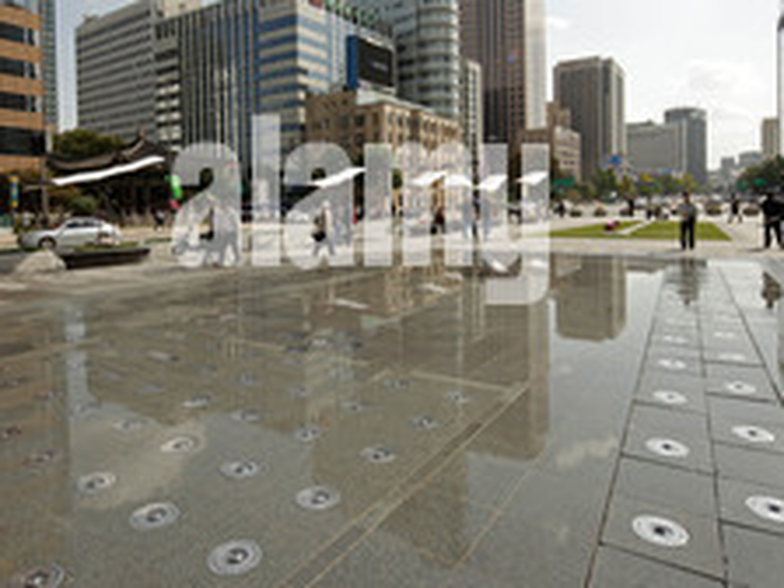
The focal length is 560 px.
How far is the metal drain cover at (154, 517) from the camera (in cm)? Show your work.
Edge pixels: (129, 520), (179, 510)
Real size ≈ 31.0 cm
Size in the image = √((179 - 129)² + (520 - 510)²) = 51 px
Depth = focal length × real size / size in the image = 560 × 31.0 / 51 = 340.4 cm
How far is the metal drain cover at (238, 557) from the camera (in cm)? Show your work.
Edge pixels: (207, 561), (262, 554)
Real size ≈ 29.9 cm
Size in the image = √((262 - 207)² + (561 - 554)²) = 55 px
Depth = focal length × real size / size in the image = 560 × 29.9 / 55 = 304.4 cm
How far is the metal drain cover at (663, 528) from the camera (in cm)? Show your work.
Edge pixels: (631, 523), (689, 538)
Real size ≈ 33.9 cm
Size in the image = √((689 - 631)² + (538 - 523)²) = 60 px
Depth = focal length × real size / size in the image = 560 × 33.9 / 60 = 316.4 cm
